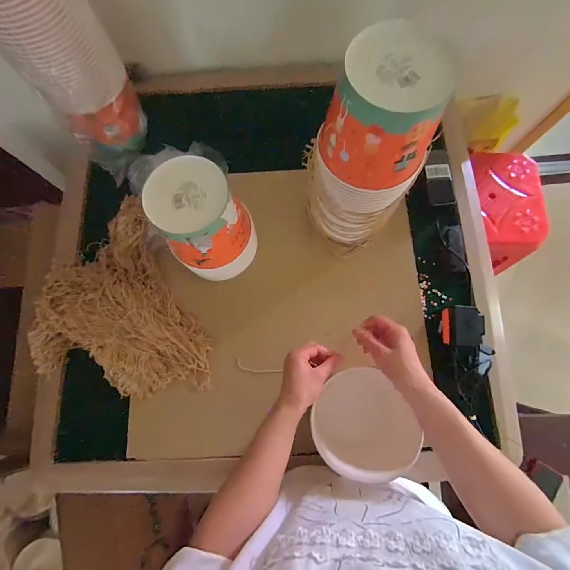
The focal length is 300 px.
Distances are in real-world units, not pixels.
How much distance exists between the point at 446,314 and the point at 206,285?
19.33 inches

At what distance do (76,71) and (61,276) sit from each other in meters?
0.38

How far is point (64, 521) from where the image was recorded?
648 mm

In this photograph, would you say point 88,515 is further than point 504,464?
Yes

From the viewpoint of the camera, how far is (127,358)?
1.846 feet

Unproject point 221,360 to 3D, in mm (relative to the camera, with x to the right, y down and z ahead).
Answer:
(-128, 152, 594)

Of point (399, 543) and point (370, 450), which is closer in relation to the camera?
point (399, 543)

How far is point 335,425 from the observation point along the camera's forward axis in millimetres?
580

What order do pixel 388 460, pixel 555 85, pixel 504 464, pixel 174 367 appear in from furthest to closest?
pixel 555 85, pixel 174 367, pixel 388 460, pixel 504 464

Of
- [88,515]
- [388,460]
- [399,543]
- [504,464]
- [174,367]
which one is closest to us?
[399,543]

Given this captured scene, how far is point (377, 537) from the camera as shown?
0.29 m

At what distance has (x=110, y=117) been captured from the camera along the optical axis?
61.6 cm

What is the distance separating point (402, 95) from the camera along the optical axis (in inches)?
13.18

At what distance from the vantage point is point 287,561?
0.27m

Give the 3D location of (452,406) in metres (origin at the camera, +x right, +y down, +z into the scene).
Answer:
(0.210, 0.153, 0.372)

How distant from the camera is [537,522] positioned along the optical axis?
1.066ft

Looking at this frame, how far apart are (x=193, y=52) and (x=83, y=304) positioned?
2.095 ft

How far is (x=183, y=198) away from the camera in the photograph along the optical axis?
17.87 inches

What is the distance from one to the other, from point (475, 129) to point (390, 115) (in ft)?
3.16

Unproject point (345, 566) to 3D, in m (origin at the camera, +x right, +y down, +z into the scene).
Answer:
(0.054, 0.249, 0.262)

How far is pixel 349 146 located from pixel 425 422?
377 millimetres

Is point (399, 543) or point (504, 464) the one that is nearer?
point (399, 543)

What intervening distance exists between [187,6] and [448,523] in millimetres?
1009
